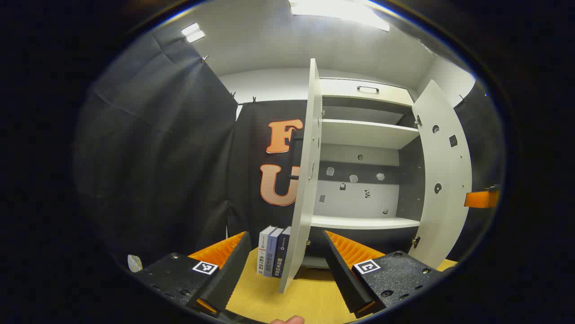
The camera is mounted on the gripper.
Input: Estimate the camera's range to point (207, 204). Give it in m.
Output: Approximately 0.693 metres
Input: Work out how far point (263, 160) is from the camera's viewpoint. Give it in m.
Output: Approximately 0.953 metres
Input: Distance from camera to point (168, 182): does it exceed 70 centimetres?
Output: No
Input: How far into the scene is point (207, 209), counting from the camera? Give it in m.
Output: Approximately 0.682 metres
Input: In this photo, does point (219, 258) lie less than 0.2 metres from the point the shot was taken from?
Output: Yes
